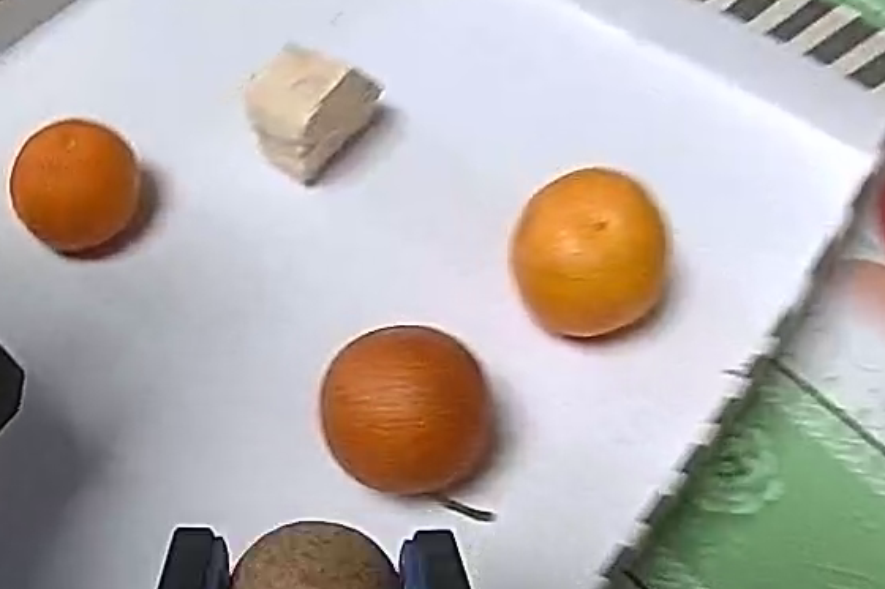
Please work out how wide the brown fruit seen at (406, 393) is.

3.0 centimetres

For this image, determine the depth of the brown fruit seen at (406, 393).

16.4 centimetres

